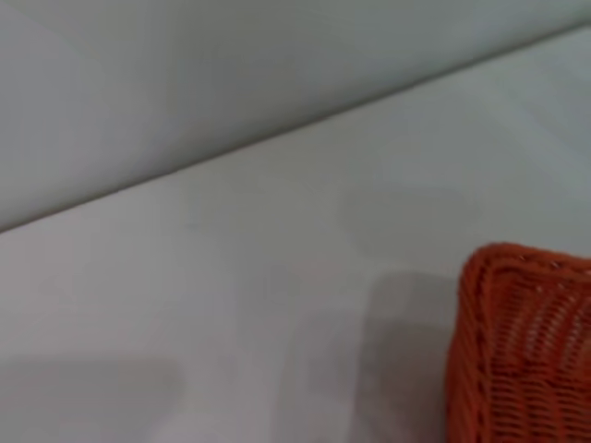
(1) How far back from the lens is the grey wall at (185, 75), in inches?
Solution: 14.4 inches
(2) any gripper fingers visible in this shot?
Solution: No, none visible.
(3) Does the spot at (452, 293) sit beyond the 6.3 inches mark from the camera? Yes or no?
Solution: Yes
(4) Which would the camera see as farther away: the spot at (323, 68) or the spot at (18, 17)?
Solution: The spot at (323, 68)
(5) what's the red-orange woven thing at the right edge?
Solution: It's a woven basket, only partly in view.
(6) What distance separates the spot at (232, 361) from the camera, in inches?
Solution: 13.8 inches
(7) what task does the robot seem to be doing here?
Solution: Can't tell for sure, but it may involve putting something in or taking something out of the basket.
